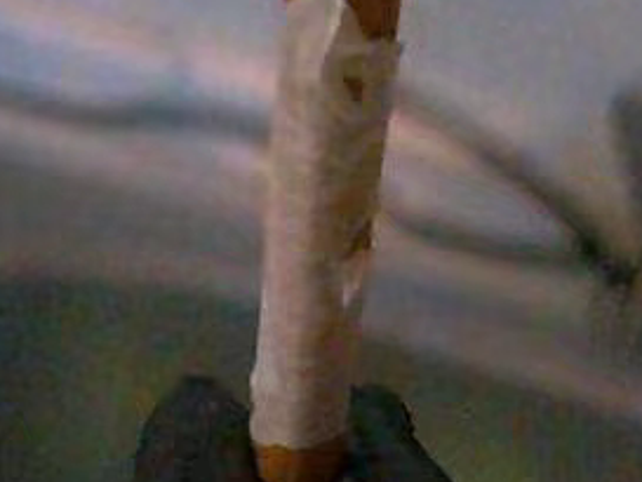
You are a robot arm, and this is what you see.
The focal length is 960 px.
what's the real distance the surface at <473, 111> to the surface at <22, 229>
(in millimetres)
The real-world distance between the surface at <473, 111> and the surface at <22, 229> is approximately 184 mm.
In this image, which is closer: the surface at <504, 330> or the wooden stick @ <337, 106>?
Between the surface at <504, 330> and the wooden stick @ <337, 106>, the one closer to the camera is the wooden stick @ <337, 106>.
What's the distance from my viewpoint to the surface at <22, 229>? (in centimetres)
The surface at <22, 229> is at a depth of 32.0 cm.
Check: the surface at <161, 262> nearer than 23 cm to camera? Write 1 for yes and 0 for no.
0
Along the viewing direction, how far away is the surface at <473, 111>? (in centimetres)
Seen from the camera, the surface at <473, 111> lies at a depth of 39.3 cm.
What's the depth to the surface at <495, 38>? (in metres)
The surface at <495, 38> is at a depth of 0.382 m.
